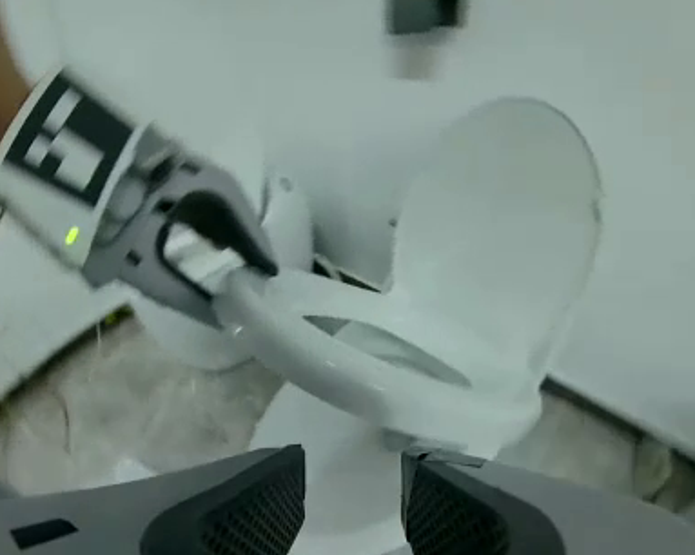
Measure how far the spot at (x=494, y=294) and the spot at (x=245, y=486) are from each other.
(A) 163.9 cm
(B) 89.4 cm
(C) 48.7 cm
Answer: C
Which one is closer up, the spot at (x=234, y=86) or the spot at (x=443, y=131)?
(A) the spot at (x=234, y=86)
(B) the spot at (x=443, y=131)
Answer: B
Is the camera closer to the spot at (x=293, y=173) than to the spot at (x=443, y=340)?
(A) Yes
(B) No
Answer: B
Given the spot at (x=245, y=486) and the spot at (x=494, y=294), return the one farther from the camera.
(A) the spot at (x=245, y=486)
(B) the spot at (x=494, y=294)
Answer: B
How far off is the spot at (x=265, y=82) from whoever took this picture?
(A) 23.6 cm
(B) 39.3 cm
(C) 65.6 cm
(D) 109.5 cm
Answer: D
